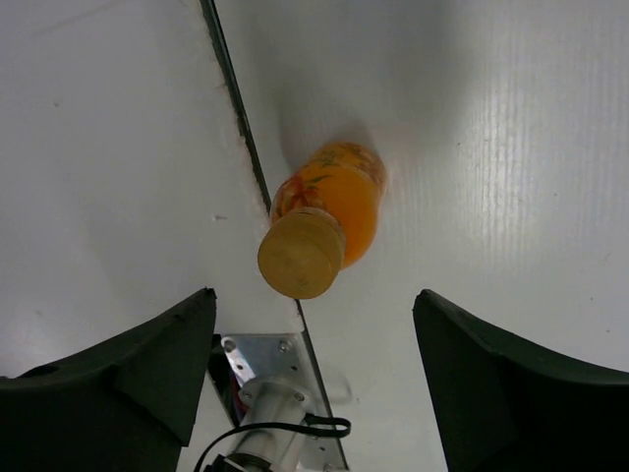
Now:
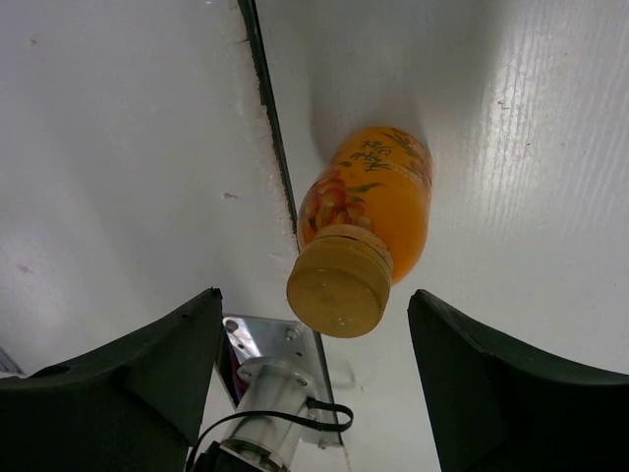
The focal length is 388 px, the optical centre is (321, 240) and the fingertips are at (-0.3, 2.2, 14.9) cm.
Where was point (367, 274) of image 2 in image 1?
[319, 238]
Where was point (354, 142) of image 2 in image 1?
[315, 154]
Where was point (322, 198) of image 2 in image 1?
[285, 191]
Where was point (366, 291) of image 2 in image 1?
[319, 253]
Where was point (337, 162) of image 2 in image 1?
[300, 168]
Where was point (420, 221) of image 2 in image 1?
[369, 209]
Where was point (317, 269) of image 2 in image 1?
[280, 237]
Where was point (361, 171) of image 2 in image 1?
[316, 168]
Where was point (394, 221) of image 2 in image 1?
[343, 203]
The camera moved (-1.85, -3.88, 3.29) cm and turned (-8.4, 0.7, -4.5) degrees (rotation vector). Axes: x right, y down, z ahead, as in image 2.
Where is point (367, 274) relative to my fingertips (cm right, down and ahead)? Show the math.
Same point in image 1: (319, 238)
Lens distortion: small
Corrected for the turn = (319, 238) rotated by (8.4, -0.7, 4.5) degrees = (317, 180)
Parallax in y = 180 - 274 = -94 px
Pixels from centre = 180 - 240 = -60 px
Depth = (focal length * move down - pixels from centre * move ahead) / parallax = (388 * (-3.88) - (-60) * 3.29) / (-94) = (-1505.44 - (-197.4)) / (-94) = -1308.04 / (-94) = 13.9 cm
Right of the camera = (x - centre x) * depth / focal length = (367 - 321) * 13.9 / 388 = 1.6 cm
Down from the camera = (y - centre y) * depth / focal length = (274 - 240) * 13.9 / 388 = 1.2 cm
Offset = (right, down, depth) - fingertips = (1.6, 1.2, 13.9) - (-0.3, 2.2, 14.9) = (1.9, -1.0, -1.0) cm
Between the fingers? maybe
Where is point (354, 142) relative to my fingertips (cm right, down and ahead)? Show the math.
Same point in image 1: (315, 154)
Lens distortion: small
Corrected for the turn = (315, 154) rotated by (8.4, -0.7, 4.5) degrees = (319, 91)
Parallax in y = 91 - 142 = -51 px
Pixels from centre = 91 - 240 = -149 px
Depth = (focal length * move down - pixels from centre * move ahead) / parallax = (388 * (-3.88) - (-149) * 3.29) / (-51) = (-1505.44 - (-490.21)) / (-51) = -1015.23 / (-51) = 19.9 cm
Right of the camera = (x - centre x) * depth / focal length = (354 - 321) * 19.9 / 388 = 1.7 cm
Down from the camera = (y - centre y) * depth / focal length = (142 - 240) * 19.9 / 388 = -5.0 cm
Offset = (right, down, depth) - fingertips = (1.7, -5.0, 19.9) - (-0.3, 2.2, 14.9) = (2.0, -7.2, 5.0) cm
Between the fingers? no
